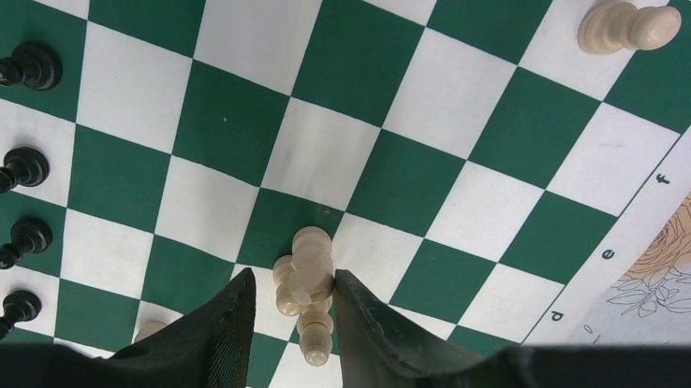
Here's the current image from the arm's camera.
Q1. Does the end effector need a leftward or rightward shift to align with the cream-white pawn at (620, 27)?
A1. Should be right.

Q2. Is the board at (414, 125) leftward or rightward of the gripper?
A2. Right.

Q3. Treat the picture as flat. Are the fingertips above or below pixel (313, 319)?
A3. The fingertips appear above pixel (313, 319) in the picture.

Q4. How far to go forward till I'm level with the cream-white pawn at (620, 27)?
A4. I'd say 0.048 m.

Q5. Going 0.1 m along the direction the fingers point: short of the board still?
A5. No

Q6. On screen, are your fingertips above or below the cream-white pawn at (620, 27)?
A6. The fingertips appear below the cream-white pawn at (620, 27) in the picture.

